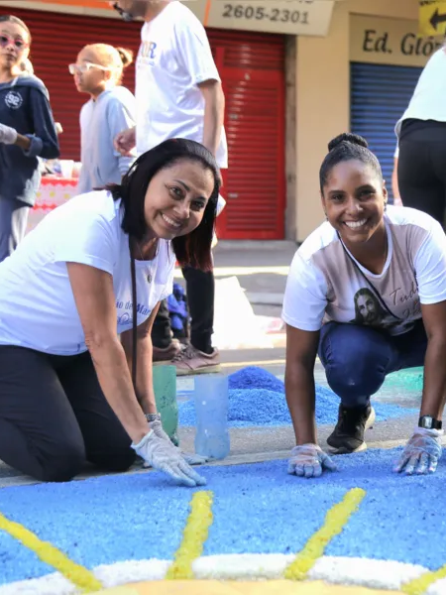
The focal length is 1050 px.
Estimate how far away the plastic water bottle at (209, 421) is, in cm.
323.2
